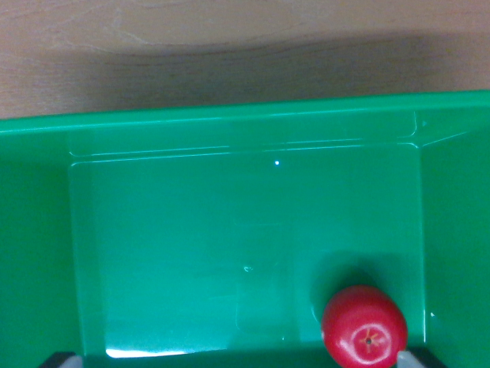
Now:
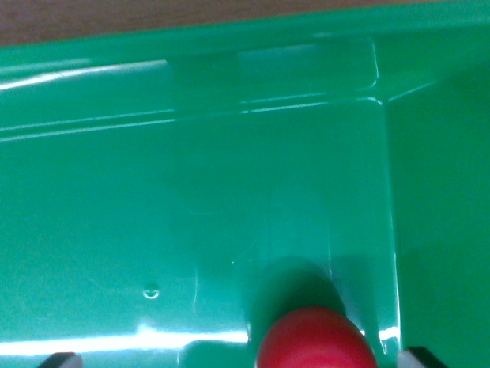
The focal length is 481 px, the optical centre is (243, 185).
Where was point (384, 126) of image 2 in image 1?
[418, 162]
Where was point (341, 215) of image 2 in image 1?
[385, 224]
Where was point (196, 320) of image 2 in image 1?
[277, 293]
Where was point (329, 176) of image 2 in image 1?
[377, 196]
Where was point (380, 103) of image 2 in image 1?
[417, 146]
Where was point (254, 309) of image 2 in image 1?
[319, 287]
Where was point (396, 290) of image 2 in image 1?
[423, 281]
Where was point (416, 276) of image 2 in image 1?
[438, 269]
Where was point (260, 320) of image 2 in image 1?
[323, 296]
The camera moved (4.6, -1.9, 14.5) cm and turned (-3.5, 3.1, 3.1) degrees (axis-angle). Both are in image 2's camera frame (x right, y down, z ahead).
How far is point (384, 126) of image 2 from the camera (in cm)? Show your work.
In image 1: (418, 162)
Lens distortion: small
Without the rotation = (418, 162) rotated by (3.5, -3.1, -3.1) degrees = (388, 124)
Parallax in x = 388 - 384 = 4 px, too small to triangulate
Depth: about 32.5 cm
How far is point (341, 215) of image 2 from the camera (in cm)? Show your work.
In image 1: (385, 224)
Lens distortion: small
Without the rotation = (385, 224) rotated by (3.5, -3.1, -3.1) degrees = (358, 187)
Parallax in y = 187 - 215 = -28 px
Pixels from centre = 187 - 185 = 2 px
Depth = (focal length * move down - pixels from centre * move ahead) / parallax = (481 * (-1.9) - 2 * 14.5) / (-28) = (-913.9 - 29) / (-28) = -942.9 / (-28) = 33.7 cm
